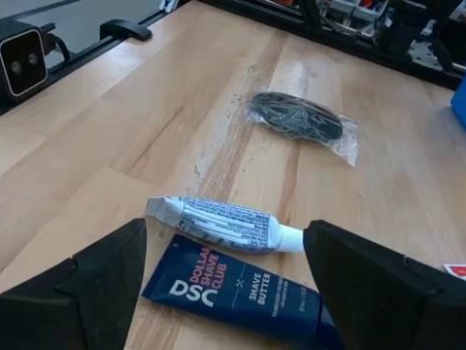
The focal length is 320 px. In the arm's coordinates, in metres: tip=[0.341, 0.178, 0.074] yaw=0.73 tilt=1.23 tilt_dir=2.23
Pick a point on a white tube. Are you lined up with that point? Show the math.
White tube: pixel (232, 225)
Spot straight below the gripper: (185, 325)
Error right in the picture ~ 0.022 m
Error up in the picture ~ 0.049 m
Picture right, in the arm's axes = (cos(yaw), sin(yaw)) = (cos(0.73), sin(0.73)) = (0.745, 0.667)
Picture up, in the arm's axes = (-sin(yaw), cos(yaw)) = (-0.667, 0.745)
Move = error right * picture right + error up * picture up = 0.022 * (0.745, 0.667) + 0.049 * (-0.667, 0.745) = (-0.016, 0.051) m
New position = tip + move = (0.341, 0.178) + (-0.016, 0.051) = (0.325, 0.229) m
Distance to move = sqrt((-0.016)**2 + 0.051**2) = 0.053 m
Lined up (within 0.02 m)? 0.053 >= 0.02, so no
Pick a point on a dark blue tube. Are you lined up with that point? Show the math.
Dark blue tube: pixel (204, 282)
Spot straight below the gripper: (185, 325)
Error right in the picture ~ 0.007 m
Error up in the picture ~ 0.017 m
Picture right, in the arm's axes = (cos(yaw), sin(yaw)) = (cos(0.73), sin(0.73)) = (0.745, 0.667)
Picture up, in the arm's axes = (-sin(yaw), cos(yaw)) = (-0.667, 0.745)
Move = error right * picture right + error up * picture up = 0.007 * (0.745, 0.667) + 0.017 * (-0.667, 0.745) = (-0.006, 0.017) m
New position = tip + move = (0.341, 0.178) + (-0.006, 0.017) = (0.335, 0.195) m
Distance to move = sqrt((-0.006)**2 + 0.017**2) = 0.018 m
Lined up (within 0.02 m)? 0.018 < 0.02, so yes
